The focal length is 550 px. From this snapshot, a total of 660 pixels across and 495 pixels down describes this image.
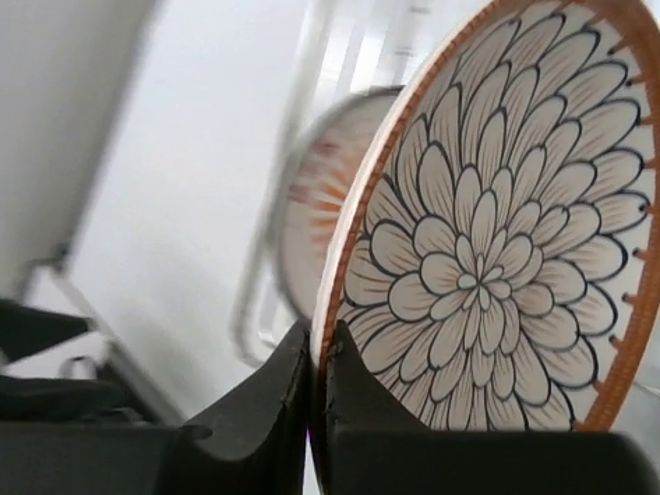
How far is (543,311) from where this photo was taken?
9.04 inches

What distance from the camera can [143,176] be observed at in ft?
2.280

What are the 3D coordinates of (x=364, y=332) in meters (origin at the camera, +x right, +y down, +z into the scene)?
(0.011, 0.027, 0.175)

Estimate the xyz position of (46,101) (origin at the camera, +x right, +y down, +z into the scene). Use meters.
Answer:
(-0.362, -0.187, 0.712)

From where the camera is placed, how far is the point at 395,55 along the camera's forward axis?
49.2 cm

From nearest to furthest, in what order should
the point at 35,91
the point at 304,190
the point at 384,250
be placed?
the point at 384,250, the point at 304,190, the point at 35,91

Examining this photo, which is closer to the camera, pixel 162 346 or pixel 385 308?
pixel 385 308

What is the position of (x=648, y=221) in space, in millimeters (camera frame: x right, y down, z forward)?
(136, -11, 229)

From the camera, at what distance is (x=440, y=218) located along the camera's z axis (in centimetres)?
18.3

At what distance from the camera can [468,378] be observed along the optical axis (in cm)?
20.9

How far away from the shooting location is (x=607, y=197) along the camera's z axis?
0.733ft

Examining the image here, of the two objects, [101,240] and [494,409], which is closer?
[494,409]

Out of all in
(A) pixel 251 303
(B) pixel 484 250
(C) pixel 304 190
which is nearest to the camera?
(B) pixel 484 250

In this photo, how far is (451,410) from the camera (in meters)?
0.202

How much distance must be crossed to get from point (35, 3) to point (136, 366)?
442 millimetres

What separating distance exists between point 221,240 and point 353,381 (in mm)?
523

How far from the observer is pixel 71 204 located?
32.11 inches

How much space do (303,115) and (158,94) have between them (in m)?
0.239

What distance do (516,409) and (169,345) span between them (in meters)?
0.505

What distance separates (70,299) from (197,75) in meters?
0.366

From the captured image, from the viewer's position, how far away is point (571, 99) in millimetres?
196

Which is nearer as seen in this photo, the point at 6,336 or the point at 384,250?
the point at 384,250

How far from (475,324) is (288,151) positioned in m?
0.385
